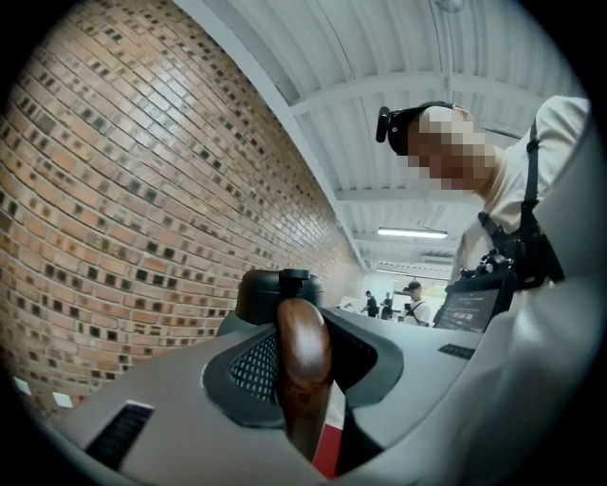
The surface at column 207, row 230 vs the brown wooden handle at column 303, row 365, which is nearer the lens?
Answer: The brown wooden handle at column 303, row 365.
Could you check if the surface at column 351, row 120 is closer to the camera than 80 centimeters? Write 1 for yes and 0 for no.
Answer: 0
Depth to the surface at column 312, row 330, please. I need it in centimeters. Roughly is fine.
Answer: 8 centimeters.
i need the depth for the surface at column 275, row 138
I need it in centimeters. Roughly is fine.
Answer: 97 centimeters.
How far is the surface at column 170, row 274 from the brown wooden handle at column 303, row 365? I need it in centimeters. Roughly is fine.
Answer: 71 centimeters.
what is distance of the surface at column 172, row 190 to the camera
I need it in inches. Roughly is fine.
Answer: 19 inches.
